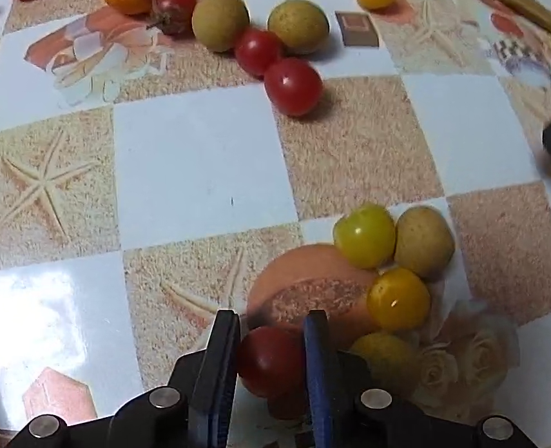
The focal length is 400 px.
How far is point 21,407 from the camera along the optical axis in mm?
114

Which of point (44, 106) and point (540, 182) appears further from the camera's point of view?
point (540, 182)

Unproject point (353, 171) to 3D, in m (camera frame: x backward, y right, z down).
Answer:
(-0.158, 0.032, -0.021)

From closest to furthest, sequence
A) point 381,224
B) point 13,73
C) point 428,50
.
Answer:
point 381,224 < point 13,73 < point 428,50

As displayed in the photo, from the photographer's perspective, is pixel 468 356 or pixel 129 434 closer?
pixel 129 434

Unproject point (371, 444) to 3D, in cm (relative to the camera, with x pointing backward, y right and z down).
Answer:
(-6.8, 1.9, 4.3)

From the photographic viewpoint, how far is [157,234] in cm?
14.0

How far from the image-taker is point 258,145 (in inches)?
6.13

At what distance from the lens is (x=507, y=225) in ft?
0.53

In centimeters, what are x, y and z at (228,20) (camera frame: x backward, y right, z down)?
(-14.9, -1.9, -8.4)

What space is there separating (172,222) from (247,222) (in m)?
0.03

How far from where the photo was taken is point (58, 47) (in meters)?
0.16

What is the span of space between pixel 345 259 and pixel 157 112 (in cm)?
9.6

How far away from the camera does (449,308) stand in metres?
0.15

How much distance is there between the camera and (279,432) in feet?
0.41

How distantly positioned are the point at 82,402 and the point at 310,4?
184 millimetres

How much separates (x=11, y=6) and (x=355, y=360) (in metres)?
0.24

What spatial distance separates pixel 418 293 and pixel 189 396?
84 mm

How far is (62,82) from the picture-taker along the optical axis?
154 mm

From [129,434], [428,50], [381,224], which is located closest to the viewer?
[129,434]

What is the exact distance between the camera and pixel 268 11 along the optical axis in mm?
178

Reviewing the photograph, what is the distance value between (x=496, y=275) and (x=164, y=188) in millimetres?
143
